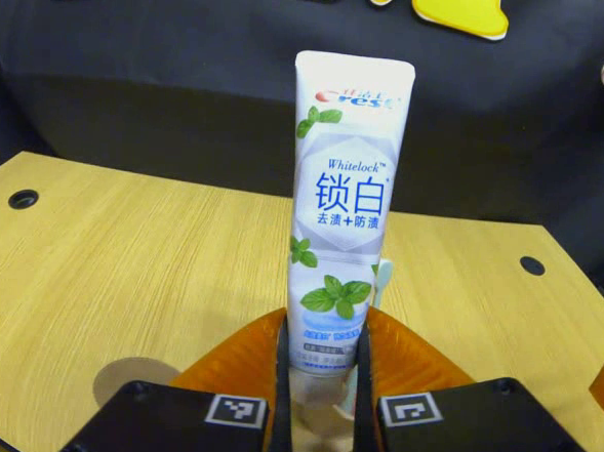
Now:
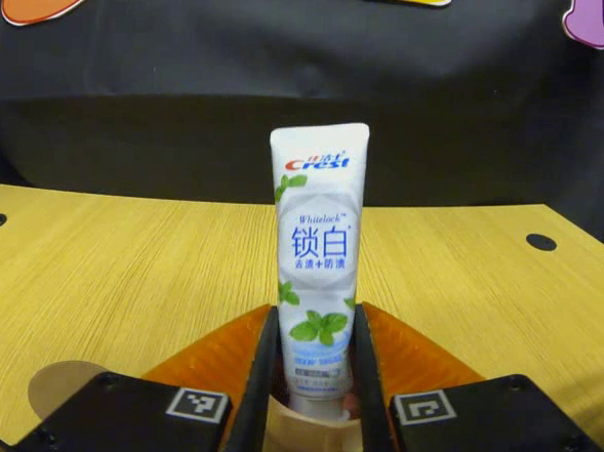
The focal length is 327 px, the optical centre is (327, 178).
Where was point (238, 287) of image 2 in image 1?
[268, 286]
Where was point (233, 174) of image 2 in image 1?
[273, 173]
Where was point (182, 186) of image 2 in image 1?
[218, 176]
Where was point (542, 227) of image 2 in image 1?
[536, 249]
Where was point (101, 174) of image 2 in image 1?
[137, 157]
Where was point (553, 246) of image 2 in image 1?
[541, 271]
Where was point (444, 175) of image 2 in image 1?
[460, 192]
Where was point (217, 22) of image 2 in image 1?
[272, 24]
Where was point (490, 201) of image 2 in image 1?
[495, 218]
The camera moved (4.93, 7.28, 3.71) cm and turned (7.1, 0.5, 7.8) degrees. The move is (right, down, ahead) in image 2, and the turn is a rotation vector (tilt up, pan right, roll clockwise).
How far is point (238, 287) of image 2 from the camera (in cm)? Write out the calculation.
Same point in image 1: (268, 286)
Lens distortion: too large to triangulate
Depth ≈ 31.9 cm
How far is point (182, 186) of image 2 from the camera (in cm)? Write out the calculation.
Same point in image 1: (218, 176)
Lens distortion: too large to triangulate
Depth ≈ 48.4 cm
